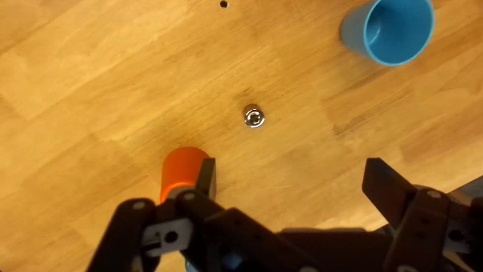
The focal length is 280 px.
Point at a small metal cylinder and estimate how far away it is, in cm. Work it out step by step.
Pixel: (254, 115)
Opposite edges: (251, 103), (256, 127)
Size in pixels = √((256 − 251)² + (127 − 103)²) = 25 px
Physical size ≈ 3.3 cm
Depth = focal length × physical size / size in pixels = 280 × 3.3 / 25 = 37.0 cm
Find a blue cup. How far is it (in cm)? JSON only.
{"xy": [386, 27], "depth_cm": 34.9}
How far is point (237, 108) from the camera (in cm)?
39.0
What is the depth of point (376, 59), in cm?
29.6
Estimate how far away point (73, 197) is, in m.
0.417
